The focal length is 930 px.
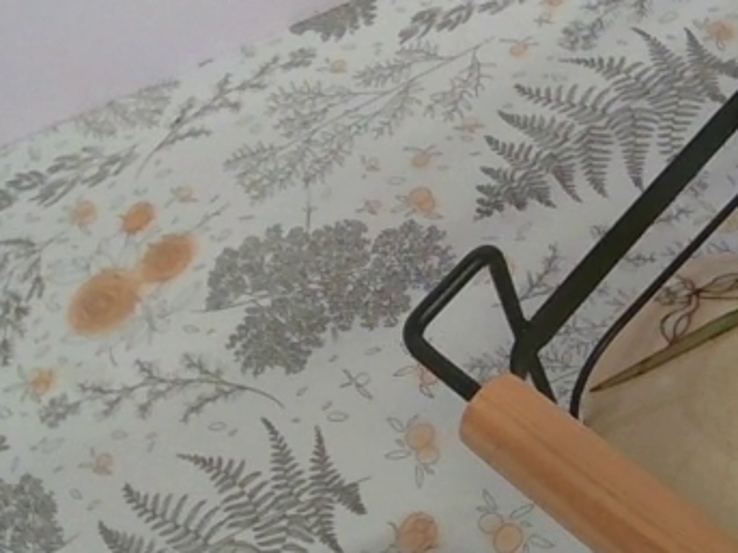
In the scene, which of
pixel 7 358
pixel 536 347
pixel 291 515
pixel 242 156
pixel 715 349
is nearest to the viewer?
pixel 536 347

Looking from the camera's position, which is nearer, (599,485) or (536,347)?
(599,485)

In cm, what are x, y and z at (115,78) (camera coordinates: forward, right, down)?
(58.2, -15.5, -12.1)

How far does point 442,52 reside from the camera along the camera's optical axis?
0.534 metres

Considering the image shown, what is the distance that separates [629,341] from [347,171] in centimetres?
24.2

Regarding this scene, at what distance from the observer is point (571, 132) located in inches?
18.73

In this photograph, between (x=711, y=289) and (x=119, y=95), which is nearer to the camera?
(x=711, y=289)

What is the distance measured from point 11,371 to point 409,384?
21.7 cm

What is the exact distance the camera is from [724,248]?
0.416m

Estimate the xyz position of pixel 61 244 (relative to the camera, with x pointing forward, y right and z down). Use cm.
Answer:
(53.7, -17.3, -1.8)

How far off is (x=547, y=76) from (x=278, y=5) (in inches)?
6.94

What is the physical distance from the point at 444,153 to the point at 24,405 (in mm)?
251

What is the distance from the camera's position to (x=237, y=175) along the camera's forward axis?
0.526 metres

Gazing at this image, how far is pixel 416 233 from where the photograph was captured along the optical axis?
47.0cm

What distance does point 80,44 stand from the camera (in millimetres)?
558

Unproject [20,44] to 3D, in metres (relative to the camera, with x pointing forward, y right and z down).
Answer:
(0.546, -0.199, -0.133)

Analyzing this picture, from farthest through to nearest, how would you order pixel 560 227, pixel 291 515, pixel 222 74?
pixel 222 74, pixel 560 227, pixel 291 515

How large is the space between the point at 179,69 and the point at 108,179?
87 millimetres

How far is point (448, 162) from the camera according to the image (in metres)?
0.488

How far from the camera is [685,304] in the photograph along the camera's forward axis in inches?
11.34

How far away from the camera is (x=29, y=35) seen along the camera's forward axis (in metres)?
0.545

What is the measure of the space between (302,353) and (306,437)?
0.044 m
